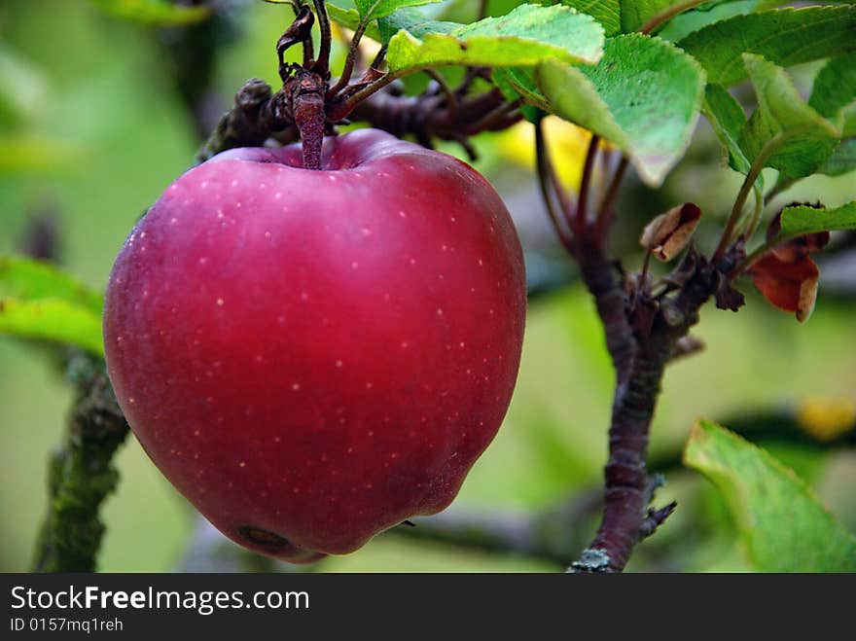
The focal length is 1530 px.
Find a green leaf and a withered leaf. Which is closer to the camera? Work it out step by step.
Green leaf: pixel (632, 100), depth ≈ 25.6 cm
Withered leaf: pixel (787, 283), depth ≈ 31.1 cm
Depths: 25.6 < 31.1
Closer to the camera: green leaf
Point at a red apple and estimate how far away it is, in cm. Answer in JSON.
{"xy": [317, 337], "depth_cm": 26.3}
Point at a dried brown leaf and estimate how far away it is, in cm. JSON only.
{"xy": [670, 231], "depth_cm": 30.3}
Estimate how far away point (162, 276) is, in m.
0.27
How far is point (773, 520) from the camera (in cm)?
31.7
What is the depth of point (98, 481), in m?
0.37
